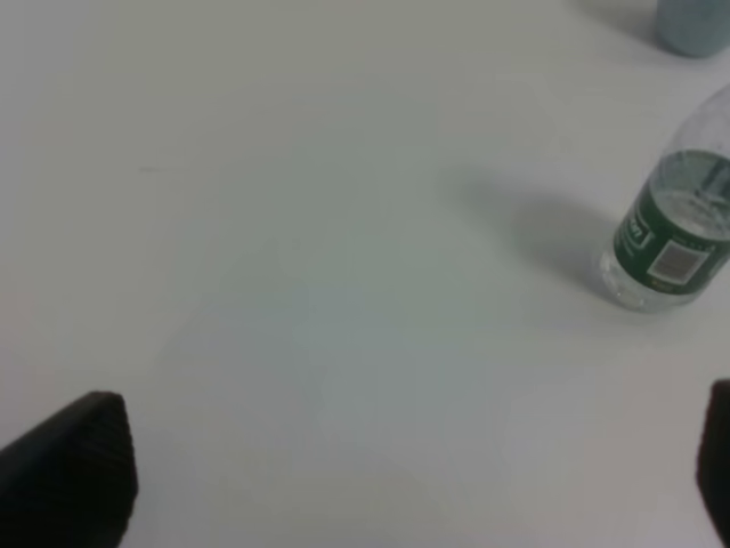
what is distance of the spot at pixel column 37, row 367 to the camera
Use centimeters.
The camera is 37.0 centimeters from the spot at pixel column 37, row 367.
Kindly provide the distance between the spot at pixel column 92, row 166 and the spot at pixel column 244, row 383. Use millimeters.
Looks like 190 millimeters.
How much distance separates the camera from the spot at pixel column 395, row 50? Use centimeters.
Roughly 52.7 centimeters from the viewpoint.
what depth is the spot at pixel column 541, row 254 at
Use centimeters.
Maybe 41.5 centimeters.
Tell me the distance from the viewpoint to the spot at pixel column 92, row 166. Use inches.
17.7 inches or so.
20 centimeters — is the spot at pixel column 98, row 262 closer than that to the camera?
no
